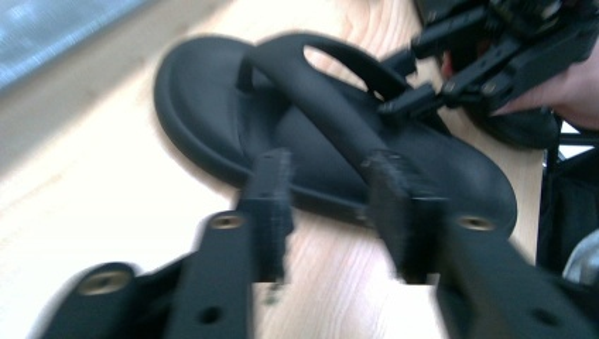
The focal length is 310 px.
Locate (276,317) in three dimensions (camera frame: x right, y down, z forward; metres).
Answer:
(-0.014, 0.085, 0.176)

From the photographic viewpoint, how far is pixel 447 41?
8.59 inches

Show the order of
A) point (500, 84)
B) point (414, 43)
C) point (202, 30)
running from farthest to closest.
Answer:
point (202, 30)
point (414, 43)
point (500, 84)

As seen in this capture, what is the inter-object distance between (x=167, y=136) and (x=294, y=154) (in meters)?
0.084

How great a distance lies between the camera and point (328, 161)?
212 millimetres

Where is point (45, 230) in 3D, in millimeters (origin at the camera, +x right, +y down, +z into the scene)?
(-132, 32, 158)

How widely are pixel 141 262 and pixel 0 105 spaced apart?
0.124 m

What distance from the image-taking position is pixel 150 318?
0.061 m

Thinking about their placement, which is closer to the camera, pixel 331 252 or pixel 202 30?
pixel 331 252

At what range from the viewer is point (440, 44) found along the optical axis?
22.0cm

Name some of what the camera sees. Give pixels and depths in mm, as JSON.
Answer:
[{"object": "flip-flop", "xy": [212, 120], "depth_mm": 198}]

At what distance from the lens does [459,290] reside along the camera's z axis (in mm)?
64

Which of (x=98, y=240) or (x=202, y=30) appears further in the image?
(x=202, y=30)

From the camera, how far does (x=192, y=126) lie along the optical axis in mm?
195

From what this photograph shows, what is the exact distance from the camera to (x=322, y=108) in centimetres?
17.9

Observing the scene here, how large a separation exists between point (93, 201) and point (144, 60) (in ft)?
0.354

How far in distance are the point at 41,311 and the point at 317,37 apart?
212 mm

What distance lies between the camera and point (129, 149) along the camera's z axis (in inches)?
7.46
